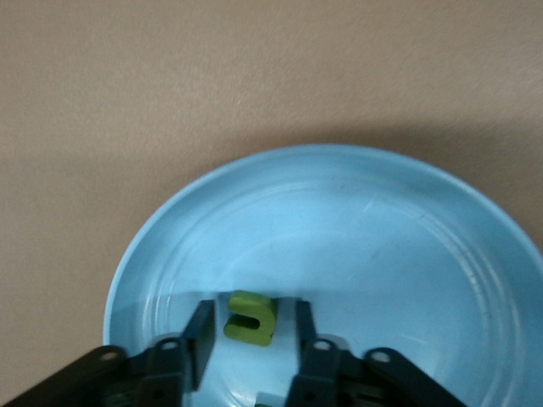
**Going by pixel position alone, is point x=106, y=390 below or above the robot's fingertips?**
Below.

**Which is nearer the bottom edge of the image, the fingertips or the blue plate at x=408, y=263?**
The fingertips.

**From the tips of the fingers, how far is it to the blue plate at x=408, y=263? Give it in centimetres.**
Approximately 8.2 cm.

